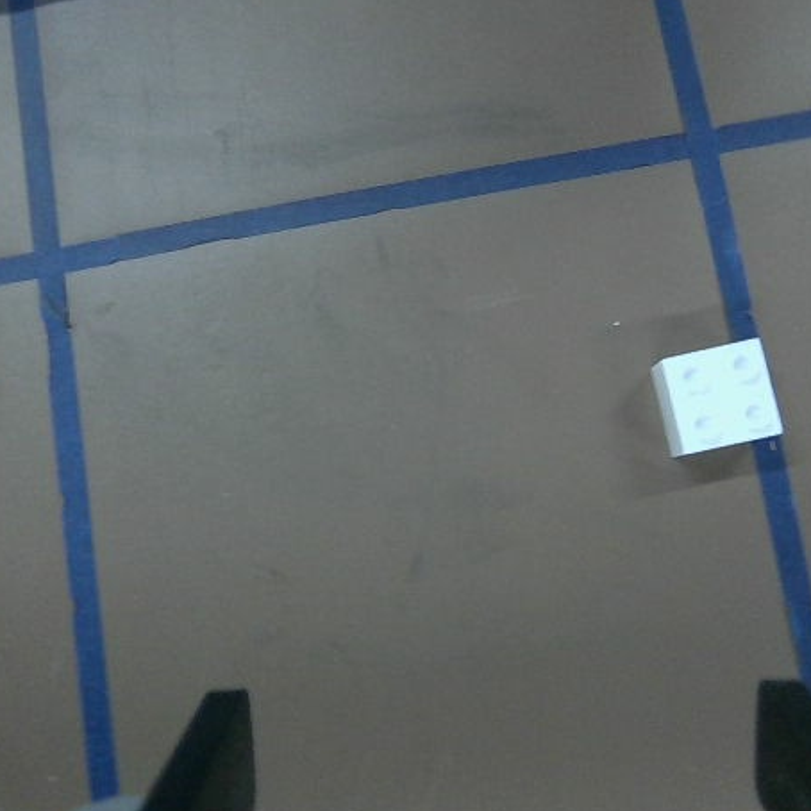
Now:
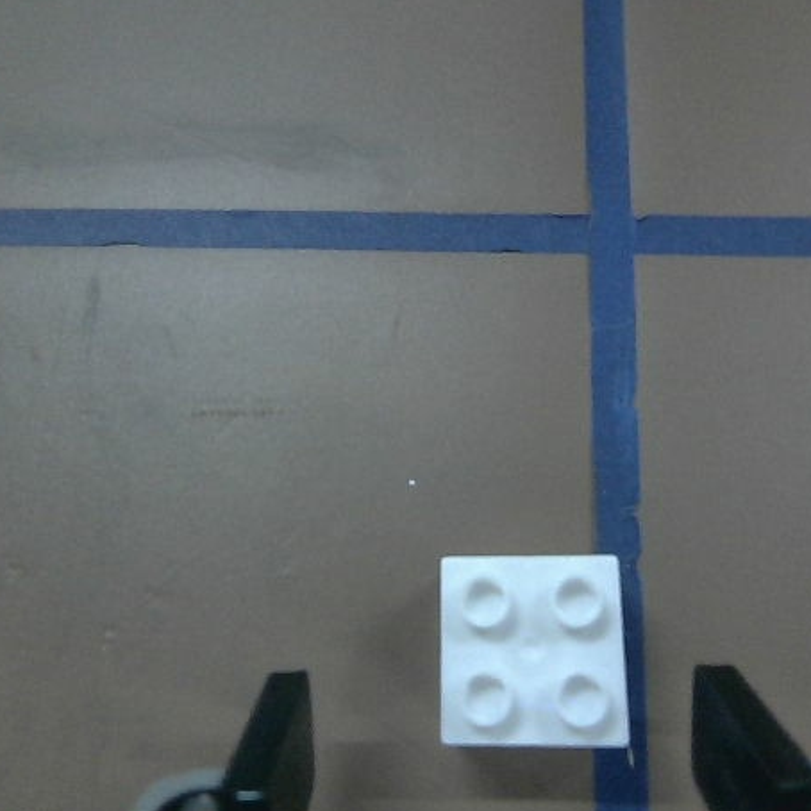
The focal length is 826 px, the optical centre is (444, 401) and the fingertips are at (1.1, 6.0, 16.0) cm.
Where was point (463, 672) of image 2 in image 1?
[690, 416]
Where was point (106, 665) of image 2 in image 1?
[465, 464]
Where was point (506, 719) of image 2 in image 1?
[718, 434]
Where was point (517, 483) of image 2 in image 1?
[678, 311]
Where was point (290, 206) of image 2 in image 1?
[492, 162]
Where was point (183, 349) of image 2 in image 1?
[450, 271]
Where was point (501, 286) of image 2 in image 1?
[639, 191]
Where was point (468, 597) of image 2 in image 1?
[683, 377]
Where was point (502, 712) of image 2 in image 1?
[717, 430]
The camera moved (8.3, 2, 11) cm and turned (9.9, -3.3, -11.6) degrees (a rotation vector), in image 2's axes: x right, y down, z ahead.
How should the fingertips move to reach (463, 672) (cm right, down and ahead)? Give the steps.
Same point in image 1: (690, 416)
Lens distortion: small
With the camera's turn undone = (690, 416) rotated by (-9.9, 3.3, 11.6) degrees = (726, 618)
Shift in x = 726 − 463 = 263 px
Pixels from centre = 726 − 444 = 282 px
Depth = (focal length × move right − pixels from centre × move ahead) / shift = (826 × 8.3 − 282 × 11) / 263 = (6855.8 − 3102) / 263 = 3753.8 / 263 = 14.3 cm
Right of the camera = (x − centre x) × depth / focal length = (463 − 444) × 14.3 / 826 = 0.3 cm
Down from the camera = (y − centre y) × depth / focal length = (672 − 401) × 14.3 / 826 = 4.7 cm
From the fingertips = (right, down, depth) − fingertips = (0.3, 4.7, 14.3) − (1.1, 6.0, 16.0) = (-0.8, -1.3, -1.7) cm
Between the fingers? maybe
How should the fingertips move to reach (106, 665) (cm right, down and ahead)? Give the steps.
Same point in image 1: (465, 464)
Lens distortion: small
With the camera's turn undone = (465, 464) rotated by (-9.9, 3.3, 11.6) degrees = (486, 618)
Shift in x = 486 − 106 = 380 px
Pixels from centre = 486 − 444 = 42 px
Depth = (focal length × move right − pixels from centre × move ahead) / shift = (826 × 8.3 − 42 × 11) / 380 = (6855.8 − 462) / 380 = 6393.8 / 380 = 16.8 cm
Right of the camera = (x − centre x) × depth / focal length = (106 − 444) × 16.8 / 826 = -6.9 cm
Down from the camera = (y − centre y) × depth / focal length = (665 − 401) × 16.8 / 826 = 5.4 cm
From the fingertips = (right, down, depth) − fingertips = (-6.9, 5.4, 16.8) − (1.1, 6.0, 16.0) = (-8.0, -0.6, 0.8) cm
Between the fingers? no
